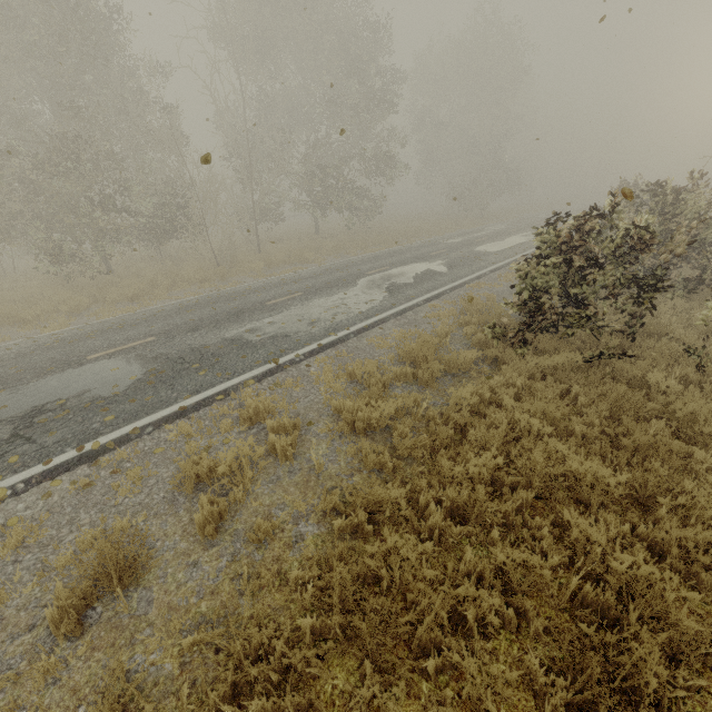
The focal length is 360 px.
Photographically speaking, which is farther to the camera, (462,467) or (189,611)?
(462,467)

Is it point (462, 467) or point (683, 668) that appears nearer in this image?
point (683, 668)

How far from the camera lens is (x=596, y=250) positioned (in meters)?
6.66

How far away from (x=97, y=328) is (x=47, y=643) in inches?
364

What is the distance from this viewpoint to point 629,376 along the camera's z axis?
21.3ft

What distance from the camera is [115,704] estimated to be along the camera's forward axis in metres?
2.64

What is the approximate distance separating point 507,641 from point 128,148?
72.8ft

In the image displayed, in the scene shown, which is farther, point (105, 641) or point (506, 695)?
point (105, 641)

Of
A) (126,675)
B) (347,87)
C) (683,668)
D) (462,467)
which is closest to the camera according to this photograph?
(683,668)

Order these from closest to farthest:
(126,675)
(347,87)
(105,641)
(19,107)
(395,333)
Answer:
1. (126,675)
2. (105,641)
3. (395,333)
4. (19,107)
5. (347,87)

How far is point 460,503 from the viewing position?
4.23 m

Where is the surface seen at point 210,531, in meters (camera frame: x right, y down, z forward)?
(-1.61, 1.94, 3.94)

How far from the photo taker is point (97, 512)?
447 cm

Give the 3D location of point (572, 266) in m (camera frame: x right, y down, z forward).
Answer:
(3.97, -1.64, 6.52)

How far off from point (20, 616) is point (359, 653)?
3243mm

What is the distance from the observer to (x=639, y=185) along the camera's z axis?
17.1 meters

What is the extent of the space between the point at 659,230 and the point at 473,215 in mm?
31635

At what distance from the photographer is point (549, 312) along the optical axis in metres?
6.64

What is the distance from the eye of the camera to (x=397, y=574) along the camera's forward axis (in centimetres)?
334

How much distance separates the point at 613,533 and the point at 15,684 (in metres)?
5.47

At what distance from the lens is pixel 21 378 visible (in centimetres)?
742

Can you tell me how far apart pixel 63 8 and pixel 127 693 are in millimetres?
19021

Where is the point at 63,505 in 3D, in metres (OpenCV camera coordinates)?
(-3.77, 1.93, 4.60)
